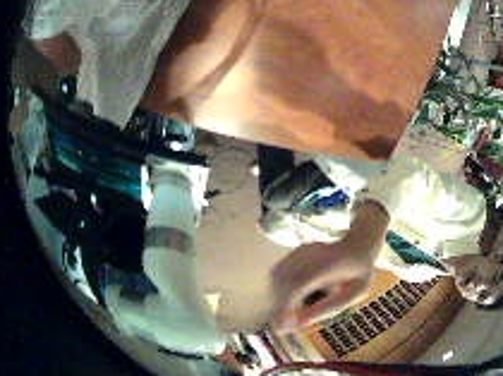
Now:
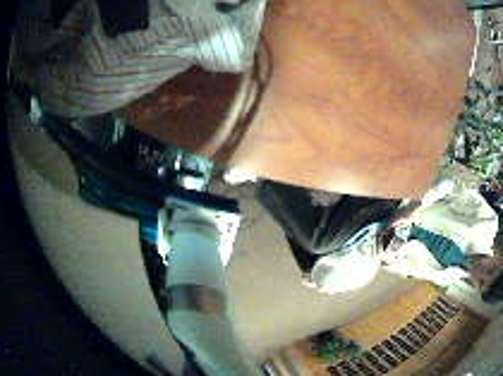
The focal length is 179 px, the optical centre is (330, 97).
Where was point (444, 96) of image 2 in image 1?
[408, 62]
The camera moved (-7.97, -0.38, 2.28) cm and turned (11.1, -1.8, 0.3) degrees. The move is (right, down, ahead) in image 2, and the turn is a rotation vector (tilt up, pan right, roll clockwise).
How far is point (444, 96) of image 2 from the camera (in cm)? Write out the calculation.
Match in image 1: (408, 62)
Lens distortion: too large to triangulate
Depth ≈ 41.4 cm
